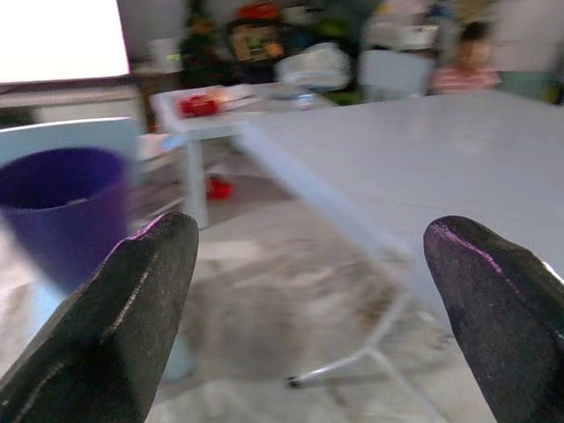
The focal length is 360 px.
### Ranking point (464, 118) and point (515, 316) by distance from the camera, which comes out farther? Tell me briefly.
point (464, 118)

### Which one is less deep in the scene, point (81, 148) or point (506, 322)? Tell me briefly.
Point (506, 322) is in front.

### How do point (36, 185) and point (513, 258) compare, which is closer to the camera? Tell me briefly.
It's point (513, 258).

